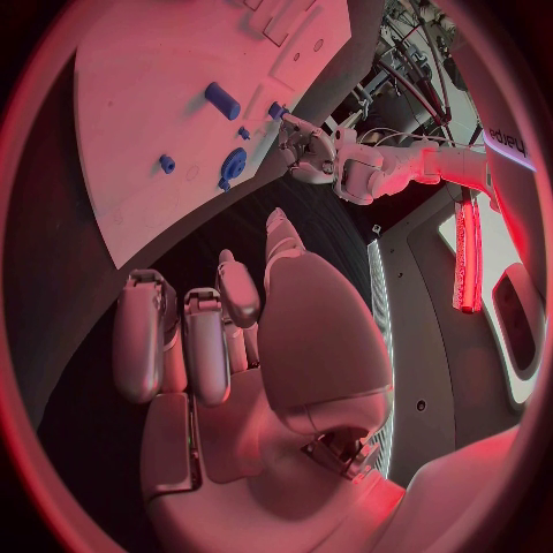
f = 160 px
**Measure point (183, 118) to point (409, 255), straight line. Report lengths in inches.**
about 92.9 in

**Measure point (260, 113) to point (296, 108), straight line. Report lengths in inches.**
about 6.2 in

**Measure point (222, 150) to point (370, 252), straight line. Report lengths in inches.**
about 106.8 in

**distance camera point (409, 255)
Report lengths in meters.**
about 1.547 m

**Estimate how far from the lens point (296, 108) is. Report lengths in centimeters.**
about 28.9 cm

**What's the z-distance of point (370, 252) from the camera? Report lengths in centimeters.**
about 230.2 cm

